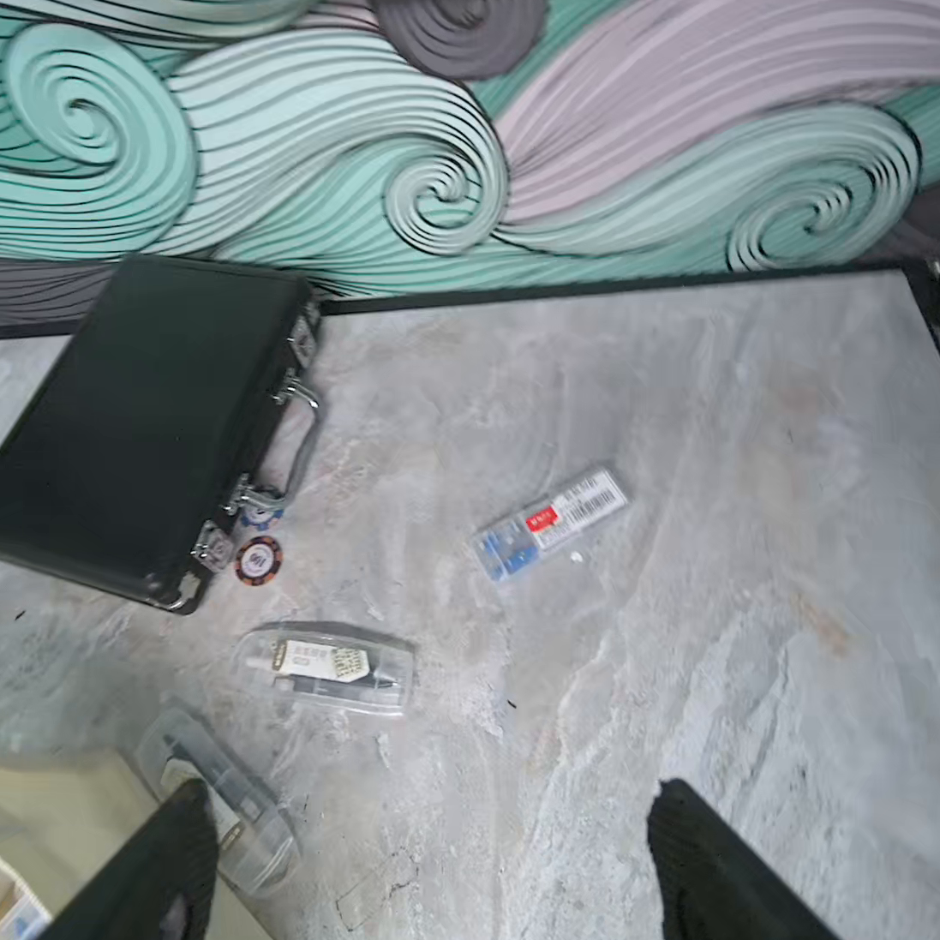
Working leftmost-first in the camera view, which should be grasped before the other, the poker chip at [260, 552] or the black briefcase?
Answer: the black briefcase
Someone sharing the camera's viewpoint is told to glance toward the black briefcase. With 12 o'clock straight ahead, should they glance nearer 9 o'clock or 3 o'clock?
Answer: 9 o'clock
